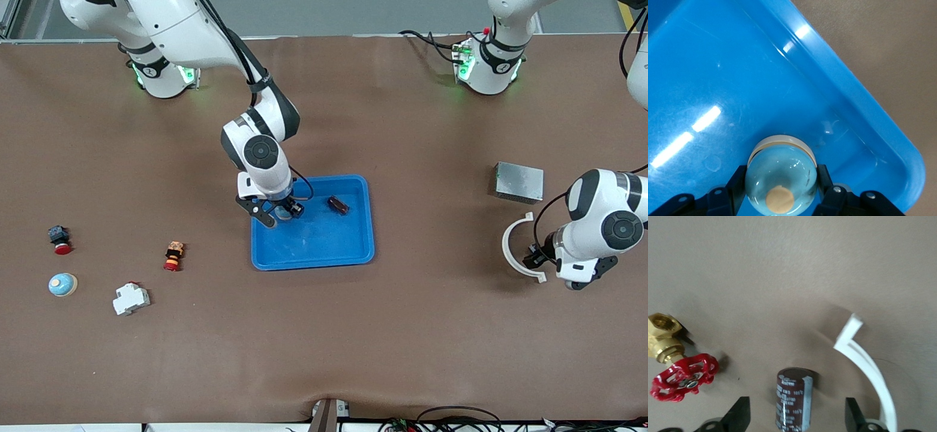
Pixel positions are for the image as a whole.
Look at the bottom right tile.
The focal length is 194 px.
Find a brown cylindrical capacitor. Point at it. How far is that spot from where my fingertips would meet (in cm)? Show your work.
Where the fingertips would meet: pixel (797, 410), depth ~ 16.4 cm
Brown cylindrical capacitor: pixel (792, 401), depth ~ 14.9 cm
Forward = object depth - fingertip depth = 14.9 - 16.4 = -1.5 cm
Right of the fingertips ~ -0.2 cm
Down from the fingertips ~ -1.3 cm
Total distance = sqrt(forward**2 + right**2 + down**2) = sqrt((-1.5)**2 + (-0.2)**2 + (-1.3)**2) = 2.0 cm
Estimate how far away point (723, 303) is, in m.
0.168
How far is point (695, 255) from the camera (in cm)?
16.3
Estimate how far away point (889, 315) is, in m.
0.147
